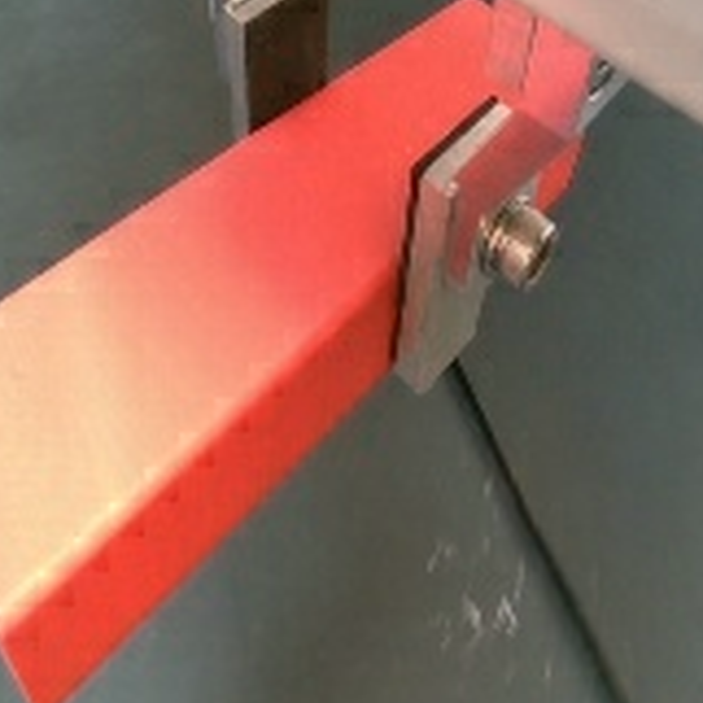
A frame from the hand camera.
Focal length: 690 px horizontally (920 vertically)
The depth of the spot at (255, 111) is 137 millimeters.
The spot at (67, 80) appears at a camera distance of 325 millimeters.
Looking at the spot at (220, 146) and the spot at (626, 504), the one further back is the spot at (220, 146).
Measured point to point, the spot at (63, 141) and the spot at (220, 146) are 78 millimeters apart.
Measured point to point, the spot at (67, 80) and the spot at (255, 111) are 230 millimeters apart.
